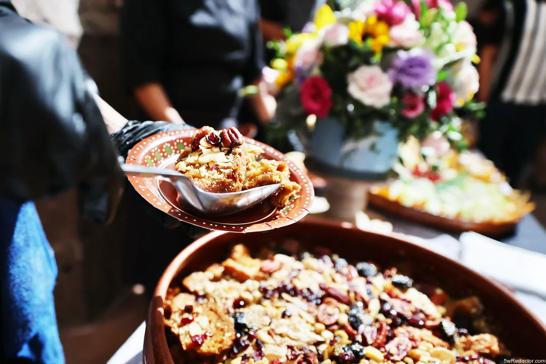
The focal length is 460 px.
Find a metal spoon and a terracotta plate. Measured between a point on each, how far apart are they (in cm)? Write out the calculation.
Metal spoon: at (202, 196), depth: about 41.2 cm
Terracotta plate: at (232, 223), depth: about 42.7 cm
Difference in the image plane: about 3.6 cm
Depth difference = 42.7 - 41.2 = 1.5 cm
Distance = sqrt(difference in the image plane^2 + depth difference^2) = sqrt(3.6^2 + 1.5^2) = 3.9 cm
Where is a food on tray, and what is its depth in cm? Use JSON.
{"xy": [455, 188], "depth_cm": 98.8}
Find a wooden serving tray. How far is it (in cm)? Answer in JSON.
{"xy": [440, 219], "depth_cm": 83.7}
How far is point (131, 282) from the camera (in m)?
1.211
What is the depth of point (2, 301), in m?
0.513
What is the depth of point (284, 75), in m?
0.815
